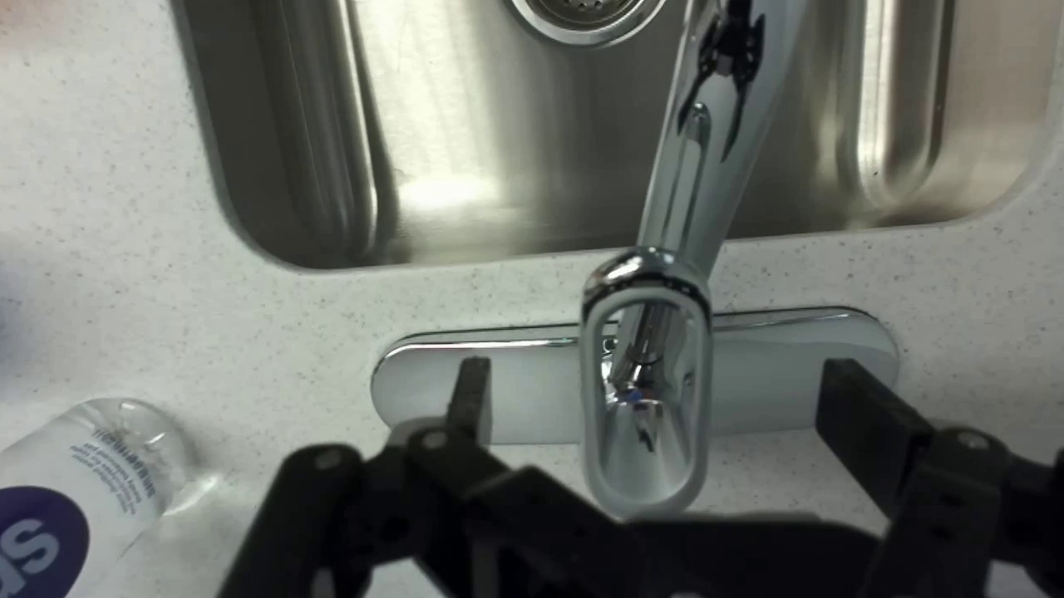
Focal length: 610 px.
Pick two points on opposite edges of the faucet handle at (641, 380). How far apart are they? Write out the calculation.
Actual size ≈ 3.6 cm
Edges: (581, 382), (710, 379)
Size in the image = √((710 - 581)² + (382 - 379)²) = 129 px
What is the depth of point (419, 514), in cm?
11.5
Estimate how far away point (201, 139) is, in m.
0.285
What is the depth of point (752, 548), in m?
0.090
